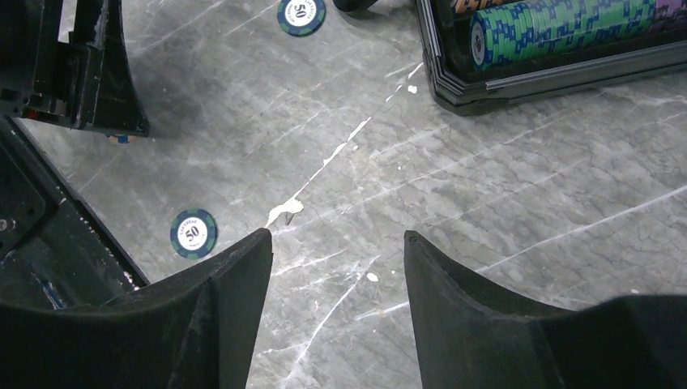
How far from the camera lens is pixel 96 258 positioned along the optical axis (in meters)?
0.293

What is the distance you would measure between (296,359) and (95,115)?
8.83 inches

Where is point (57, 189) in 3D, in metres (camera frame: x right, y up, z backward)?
(-0.257, 0.003, -0.305)

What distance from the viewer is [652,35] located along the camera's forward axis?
208 millimetres

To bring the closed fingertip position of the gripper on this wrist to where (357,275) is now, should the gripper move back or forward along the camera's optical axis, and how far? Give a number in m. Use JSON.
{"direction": "forward", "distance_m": 0.107}

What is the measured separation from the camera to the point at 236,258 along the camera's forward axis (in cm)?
10.6

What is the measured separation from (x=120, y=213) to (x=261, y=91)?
0.157 meters

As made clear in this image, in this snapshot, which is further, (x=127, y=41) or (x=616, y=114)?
(x=127, y=41)

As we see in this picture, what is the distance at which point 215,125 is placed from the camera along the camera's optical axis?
0.944 feet

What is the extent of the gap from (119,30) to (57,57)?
0.041 m

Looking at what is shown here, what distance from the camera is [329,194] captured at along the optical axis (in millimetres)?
266

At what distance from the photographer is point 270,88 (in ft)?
0.927

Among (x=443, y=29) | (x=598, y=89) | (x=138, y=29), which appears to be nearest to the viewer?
(x=443, y=29)

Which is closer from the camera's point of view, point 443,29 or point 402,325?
point 443,29

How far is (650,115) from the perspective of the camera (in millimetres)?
235

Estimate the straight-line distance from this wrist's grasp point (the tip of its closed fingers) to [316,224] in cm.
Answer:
11.8

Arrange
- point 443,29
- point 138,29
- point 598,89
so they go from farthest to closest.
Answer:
point 138,29
point 598,89
point 443,29

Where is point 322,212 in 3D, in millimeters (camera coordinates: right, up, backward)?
(-21, -15, -266)

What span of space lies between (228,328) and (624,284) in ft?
0.825

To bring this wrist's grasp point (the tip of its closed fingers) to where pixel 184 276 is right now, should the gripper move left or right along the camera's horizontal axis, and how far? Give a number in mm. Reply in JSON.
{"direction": "left", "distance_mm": 38}

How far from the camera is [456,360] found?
0.074 m

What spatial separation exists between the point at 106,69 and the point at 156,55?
2.67 inches

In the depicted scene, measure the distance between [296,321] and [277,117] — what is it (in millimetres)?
157

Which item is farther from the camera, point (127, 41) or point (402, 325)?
point (127, 41)

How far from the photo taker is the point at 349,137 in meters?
0.268

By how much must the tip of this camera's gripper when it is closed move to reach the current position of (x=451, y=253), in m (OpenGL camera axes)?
(0.078, -0.024, -0.098)

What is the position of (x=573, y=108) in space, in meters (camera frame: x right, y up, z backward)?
(0.156, 0.059, -0.244)
